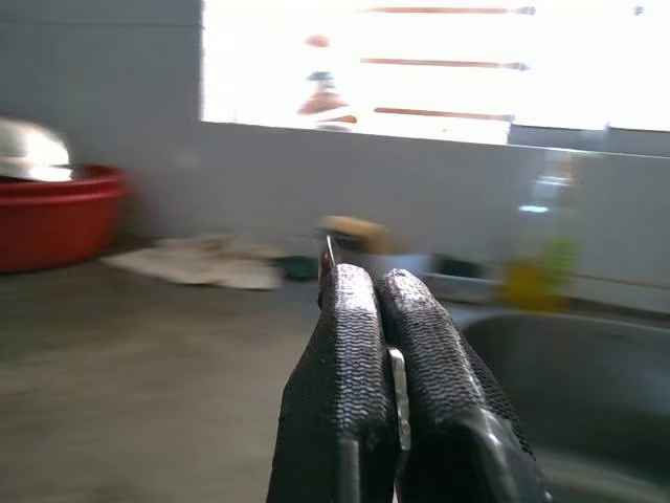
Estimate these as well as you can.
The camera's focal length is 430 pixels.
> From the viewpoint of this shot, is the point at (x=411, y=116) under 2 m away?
Yes
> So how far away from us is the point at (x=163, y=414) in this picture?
Roughly 0.276 m.
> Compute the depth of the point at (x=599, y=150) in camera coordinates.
Its depth is about 0.568 m.
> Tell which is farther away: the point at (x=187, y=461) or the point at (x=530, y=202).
I think the point at (x=530, y=202).
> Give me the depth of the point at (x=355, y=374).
Close to 0.060 m.
